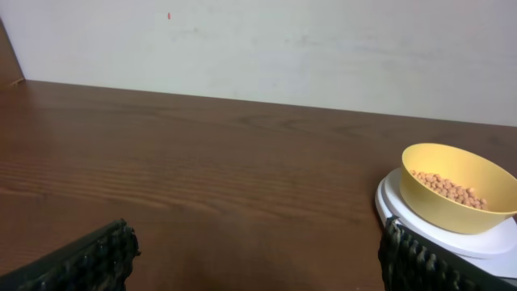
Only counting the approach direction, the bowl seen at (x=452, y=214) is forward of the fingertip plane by thirteen centimetres.
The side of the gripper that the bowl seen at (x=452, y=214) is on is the right.
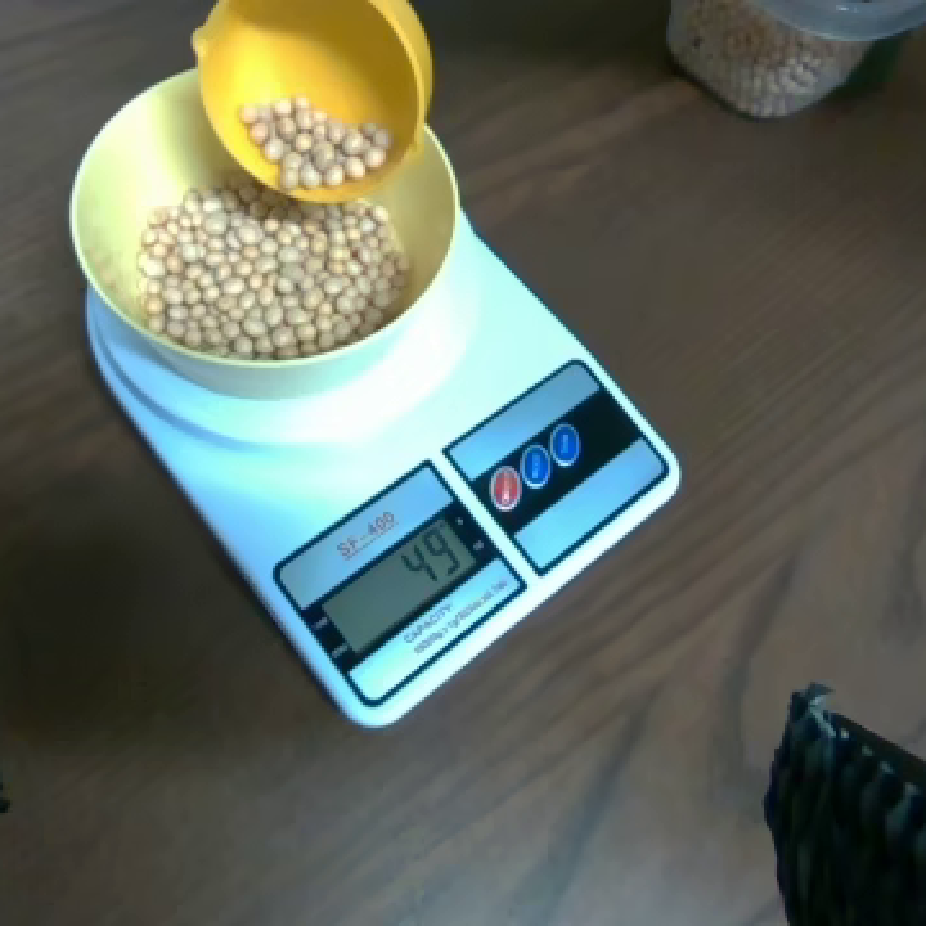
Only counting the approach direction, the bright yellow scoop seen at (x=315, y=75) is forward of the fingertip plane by twenty-two centimetres.
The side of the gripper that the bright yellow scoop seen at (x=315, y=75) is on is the left.
